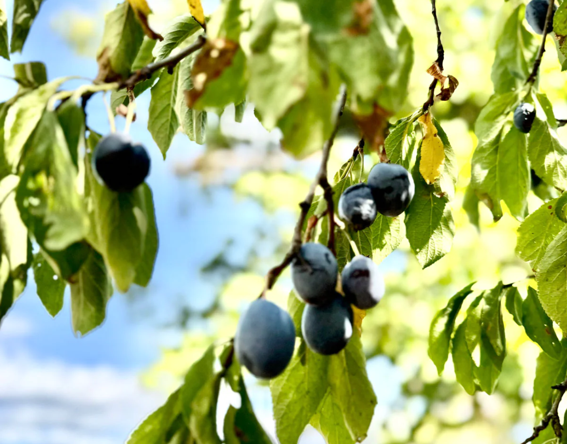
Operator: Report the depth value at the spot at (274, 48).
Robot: ~31.2cm
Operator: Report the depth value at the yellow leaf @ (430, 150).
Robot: ~51.7cm
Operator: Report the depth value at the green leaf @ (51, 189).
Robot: ~33.2cm
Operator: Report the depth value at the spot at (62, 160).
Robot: ~33.1cm
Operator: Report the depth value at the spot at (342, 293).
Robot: ~38.2cm
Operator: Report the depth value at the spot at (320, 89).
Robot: ~31.4cm
